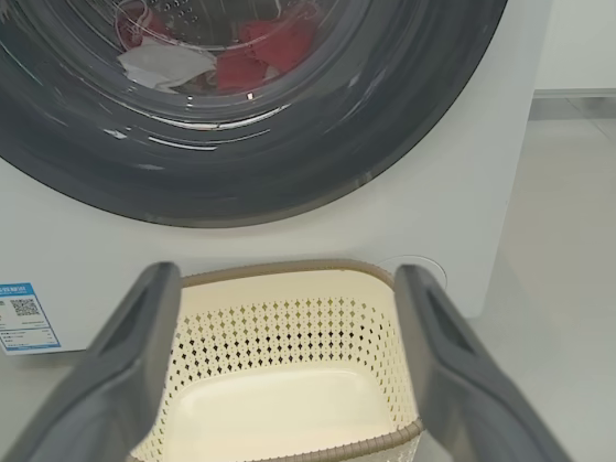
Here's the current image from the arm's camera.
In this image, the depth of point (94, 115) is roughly 43.5 centimetres.
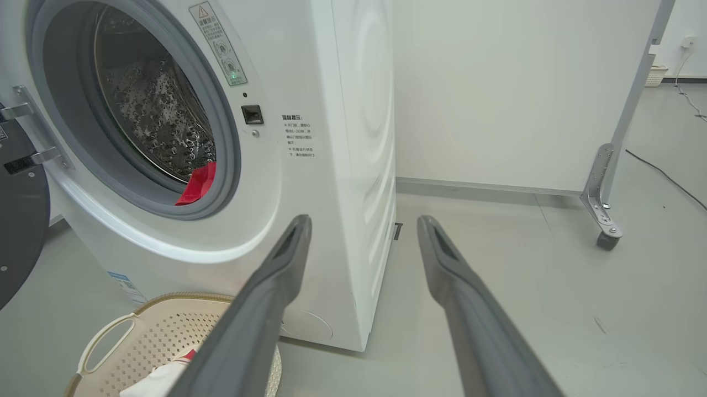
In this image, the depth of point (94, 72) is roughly 41.5 centimetres.
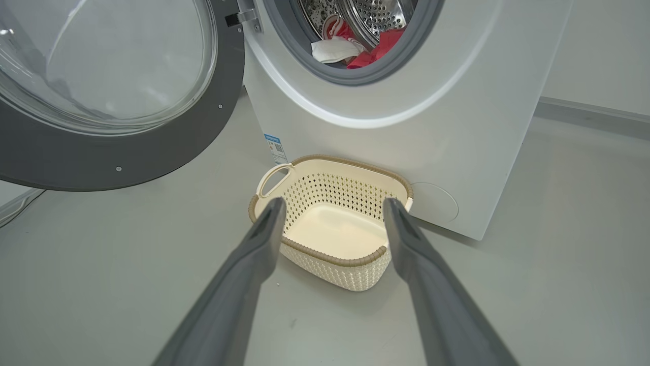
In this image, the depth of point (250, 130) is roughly 103.7 centimetres.
